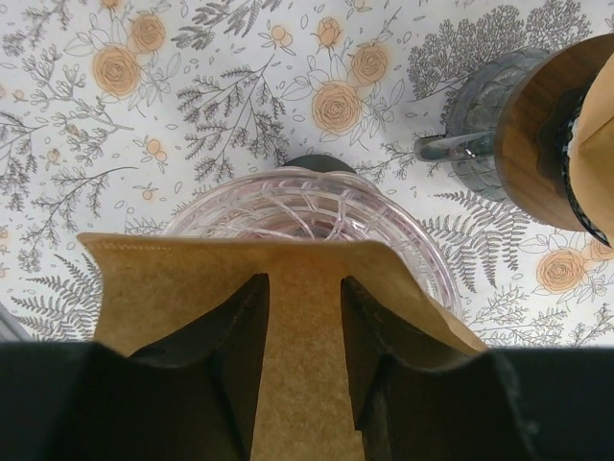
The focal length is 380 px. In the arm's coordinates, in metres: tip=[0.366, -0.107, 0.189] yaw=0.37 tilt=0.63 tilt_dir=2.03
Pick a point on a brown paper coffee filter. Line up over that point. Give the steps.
Brown paper coffee filter: pixel (163, 282)
Going straight down, the gripper lands at: (303, 282)
Offset right in the picture ≈ -0.045 m
Offset up in the picture ≈ 0.008 m
Picture right, in the arm's axes = (cos(yaw), sin(yaw)) = (cos(0.37), sin(0.37)) = (0.932, 0.362)
Picture up, in the arm's axes = (-sin(yaw), cos(yaw)) = (-0.362, 0.932)
Move = offset right × picture right + offset up × picture up = -0.045 × (0.932, 0.362) + 0.008 × (-0.362, 0.932) = (-0.045, -0.009) m
Target = tip + move = (0.366, -0.107) + (-0.045, -0.009) = (0.321, -0.116) m
Distance to move = √((-0.045)² + (-0.009)²) = 0.046 m
Lined up before the move (within 0.02 m)? 0.046 ≥ 0.02, so no
